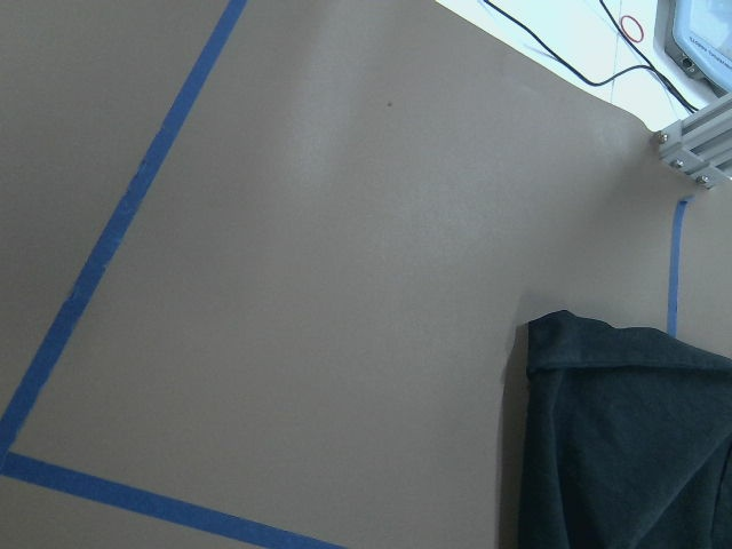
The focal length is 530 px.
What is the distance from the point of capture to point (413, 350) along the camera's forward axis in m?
0.33

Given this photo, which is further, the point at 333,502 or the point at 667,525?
the point at 667,525

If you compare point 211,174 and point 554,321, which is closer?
point 211,174

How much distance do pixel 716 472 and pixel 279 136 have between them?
0.40 meters

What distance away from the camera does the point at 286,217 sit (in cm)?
32.2

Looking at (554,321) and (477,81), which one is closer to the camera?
(554,321)

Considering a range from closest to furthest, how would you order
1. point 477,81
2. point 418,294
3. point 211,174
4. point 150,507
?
point 150,507 → point 211,174 → point 418,294 → point 477,81

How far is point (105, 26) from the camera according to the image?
0.31m

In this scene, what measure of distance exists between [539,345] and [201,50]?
0.944 feet

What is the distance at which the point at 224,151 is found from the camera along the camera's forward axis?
0.32 metres

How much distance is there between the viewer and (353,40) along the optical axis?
1.253 feet

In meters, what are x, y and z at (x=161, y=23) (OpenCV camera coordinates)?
(-0.126, -0.156, 0.326)

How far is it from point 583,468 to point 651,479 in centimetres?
6.5

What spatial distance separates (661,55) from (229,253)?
0.70 m

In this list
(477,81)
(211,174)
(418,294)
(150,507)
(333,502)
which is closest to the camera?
(150,507)

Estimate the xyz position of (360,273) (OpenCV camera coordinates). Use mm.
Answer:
(-3, -2, 331)

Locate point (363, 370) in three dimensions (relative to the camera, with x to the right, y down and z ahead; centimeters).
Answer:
(-0.2, 5.4, 31.3)

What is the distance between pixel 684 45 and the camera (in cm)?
70.6

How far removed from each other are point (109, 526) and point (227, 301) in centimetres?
12.0

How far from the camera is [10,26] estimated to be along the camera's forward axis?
0.951 feet

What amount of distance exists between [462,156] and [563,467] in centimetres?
22.3

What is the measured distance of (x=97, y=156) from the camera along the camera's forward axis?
289 mm

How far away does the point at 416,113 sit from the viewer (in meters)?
0.39
